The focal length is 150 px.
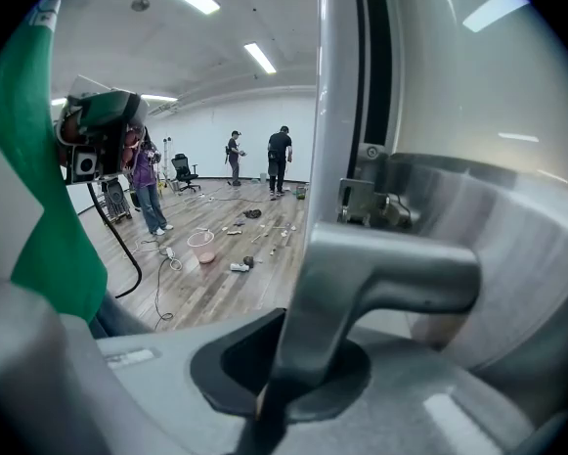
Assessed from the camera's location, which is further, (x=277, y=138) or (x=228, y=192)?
(x=228, y=192)

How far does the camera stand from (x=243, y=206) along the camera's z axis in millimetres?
2631

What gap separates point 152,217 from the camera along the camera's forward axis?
1.752m

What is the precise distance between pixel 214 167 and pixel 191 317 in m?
4.523

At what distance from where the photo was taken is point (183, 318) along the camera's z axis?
2.869 feet

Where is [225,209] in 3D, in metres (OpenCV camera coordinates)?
(-1.024, -0.311, 2.506)

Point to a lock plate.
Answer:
(369, 203)

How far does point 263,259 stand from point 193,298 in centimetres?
72.9

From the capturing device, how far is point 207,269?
4.317ft

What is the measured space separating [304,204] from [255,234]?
134.4cm

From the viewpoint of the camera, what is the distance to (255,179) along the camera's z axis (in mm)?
4310

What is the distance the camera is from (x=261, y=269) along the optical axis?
1340 mm

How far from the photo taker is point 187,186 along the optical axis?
3313 mm

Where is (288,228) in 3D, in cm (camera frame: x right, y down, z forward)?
(6.7, 1.3, 202.4)

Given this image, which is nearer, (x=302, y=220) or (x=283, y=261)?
(x=283, y=261)

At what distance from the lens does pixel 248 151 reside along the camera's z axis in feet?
12.986

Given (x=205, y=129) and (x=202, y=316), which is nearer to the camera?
(x=202, y=316)

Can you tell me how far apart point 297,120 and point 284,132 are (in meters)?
1.115
